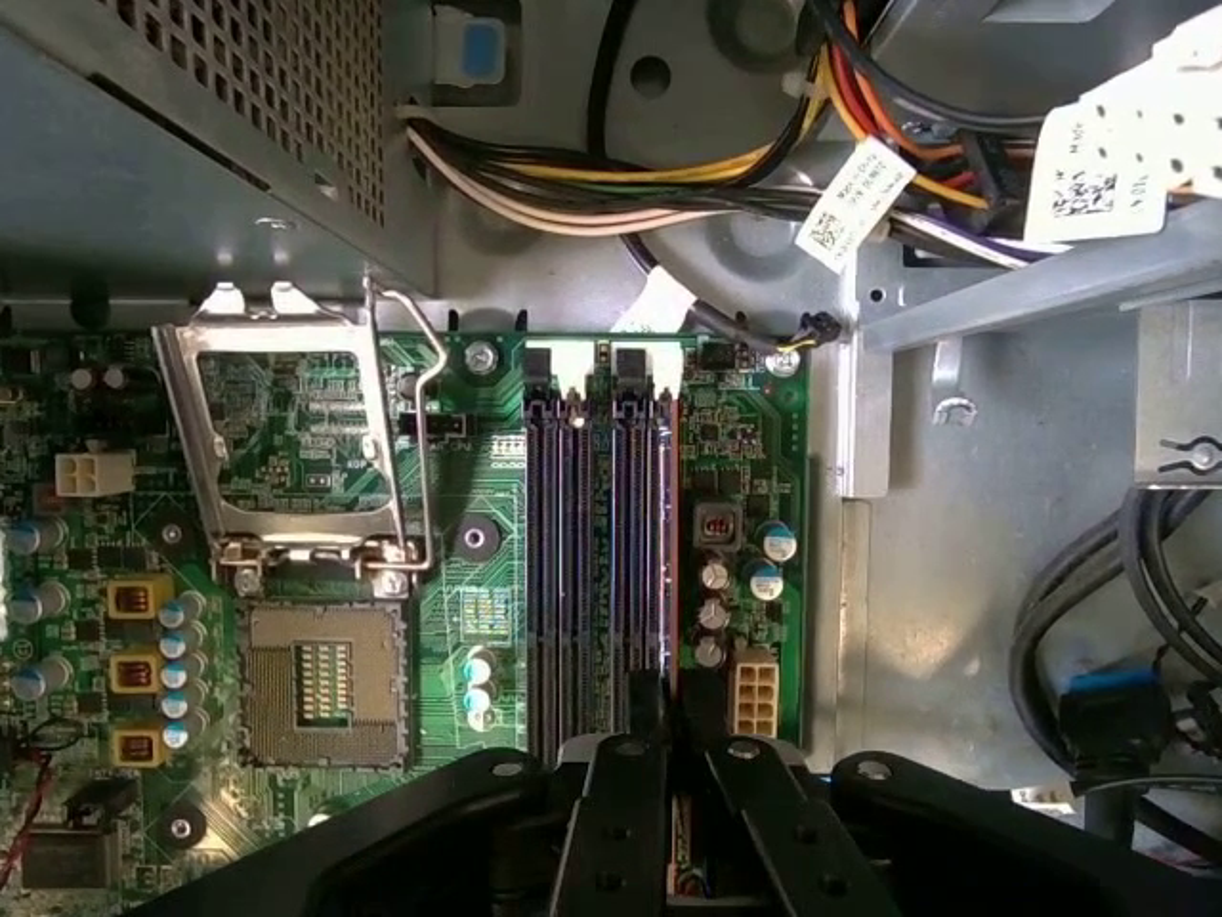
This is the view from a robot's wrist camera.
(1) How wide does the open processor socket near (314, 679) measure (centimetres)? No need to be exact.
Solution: around 4 centimetres
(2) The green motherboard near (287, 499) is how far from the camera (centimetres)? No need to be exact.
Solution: around 18 centimetres
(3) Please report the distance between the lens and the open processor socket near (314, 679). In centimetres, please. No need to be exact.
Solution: around 19 centimetres
